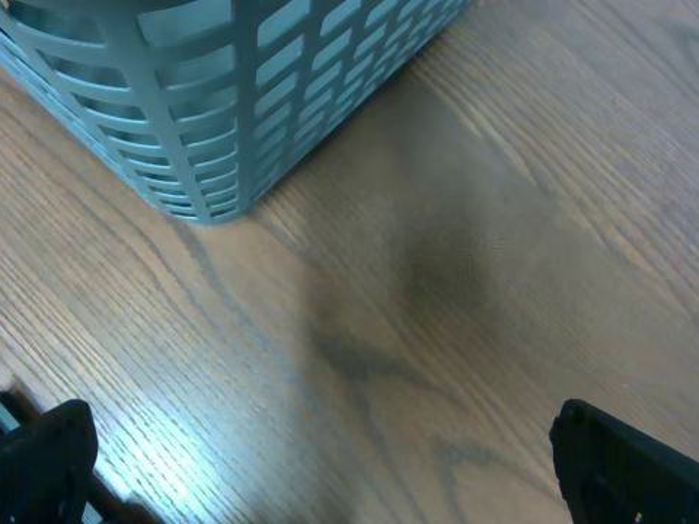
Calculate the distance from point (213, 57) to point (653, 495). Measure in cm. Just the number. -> 15.5
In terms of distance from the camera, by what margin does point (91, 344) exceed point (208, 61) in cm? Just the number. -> 16.2
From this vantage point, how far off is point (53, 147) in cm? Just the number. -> 34.3
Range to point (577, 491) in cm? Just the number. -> 8.9
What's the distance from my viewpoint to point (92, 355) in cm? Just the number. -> 30.9
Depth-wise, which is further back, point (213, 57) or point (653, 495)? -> point (213, 57)
